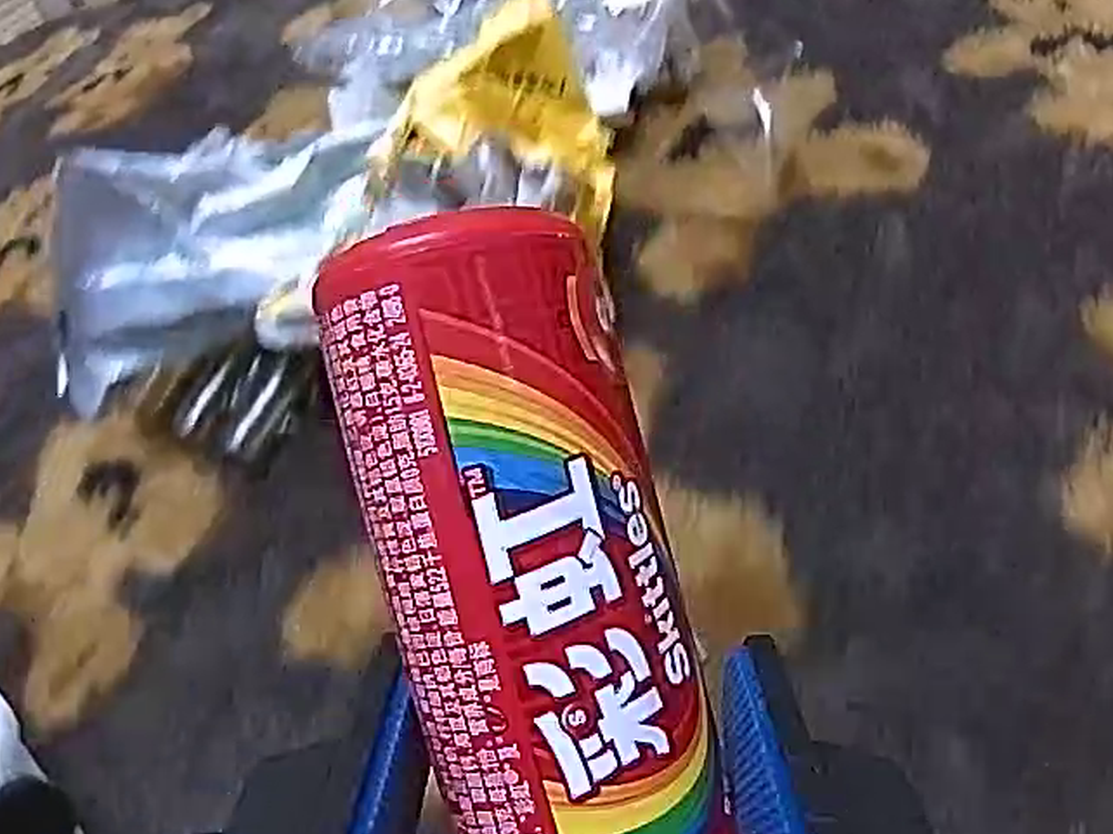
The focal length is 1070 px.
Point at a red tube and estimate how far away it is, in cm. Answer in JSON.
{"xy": [486, 415], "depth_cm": 10.1}
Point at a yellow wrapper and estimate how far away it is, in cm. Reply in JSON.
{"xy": [515, 85], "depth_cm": 26.8}
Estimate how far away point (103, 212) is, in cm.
26.8
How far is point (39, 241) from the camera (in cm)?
42.7
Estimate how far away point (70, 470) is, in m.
0.308
